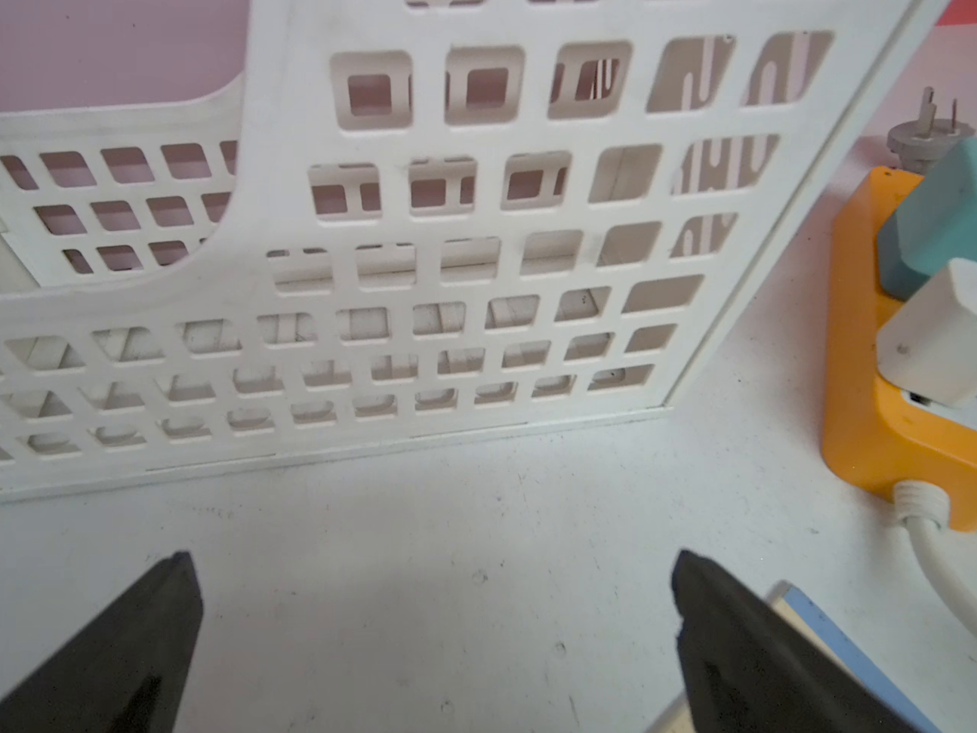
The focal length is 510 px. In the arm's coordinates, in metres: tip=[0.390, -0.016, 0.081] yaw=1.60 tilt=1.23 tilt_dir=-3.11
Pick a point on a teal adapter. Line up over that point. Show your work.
Teal adapter: pixel (972, 208)
Spot straight below the gripper: (428, 669)
Gap right in the picture ≈ 0.184 m
Gap up in the picture ≈ 0.110 m
Picture right, in the arm's axes = (cos(yaw), sin(yaw)) = (cos(1.60), sin(1.60)) = (-0.029, 1.000)
Picture up, in the arm's axes = (-sin(yaw), cos(yaw)) = (-1.000, -0.029)
Move = gap right × picture right + gap up × picture up = 0.184 × (-0.029, 1.000) + 0.110 × (-1.000, -0.029) = (-0.115, 0.181) m
Goal = tip + move = (0.390, -0.016) + (-0.115, 0.181) = (0.275, 0.165) m
Length of the move = √((-0.115)² + 0.181²) = 0.214 m
Lined up before moving (within 0.02 m)? 0.214 ≥ 0.02, so no
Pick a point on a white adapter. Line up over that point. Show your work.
White adapter: pixel (965, 333)
Spot straight below the gripper: (428, 669)
Gap right in the picture ≈ 0.163 m
Gap up in the picture ≈ 0.070 m
Picture right, in the arm's axes = (cos(yaw), sin(yaw)) = (cos(1.60), sin(1.60)) = (-0.029, 1.000)
Picture up, in the arm's axes = (-sin(yaw), cos(yaw)) = (-1.000, -0.029)
Move = gap right × picture right + gap up × picture up = 0.163 × (-0.029, 1.000) + 0.070 × (-1.000, -0.029) = (-0.075, 0.161) m
Goal = tip + move = (0.390, -0.016) + (-0.075, 0.161) = (0.315, 0.145) m
Length of the move = √((-0.075)² + 0.161²) = 0.178 m
Lined up before moving (within 0.02 m)? 0.178 ≥ 0.02, so no
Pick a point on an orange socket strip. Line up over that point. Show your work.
Orange socket strip: pixel (941, 467)
Spot straight below the gripper: (428, 669)
Gap right in the picture ≈ 0.162 m
Gap up in the picture ≈ 0.045 m
Picture right, in the arm's axes = (cos(yaw), sin(yaw)) = (cos(1.60), sin(1.60)) = (-0.029, 1.000)
Picture up, in the arm's axes = (-sin(yaw), cos(yaw)) = (-1.000, -0.029)
Move = gap right × picture right + gap up × picture up = 0.162 × (-0.029, 1.000) + 0.045 × (-1.000, -0.029) = (-0.050, 0.161) m
Goal = tip + move = (0.390, -0.016) + (-0.050, 0.161) = (0.340, 0.145) m
Length of the move = √((-0.050)² + 0.161²) = 0.169 m
Lined up before moving (within 0.02 m)? 0.169 ≥ 0.02, so no
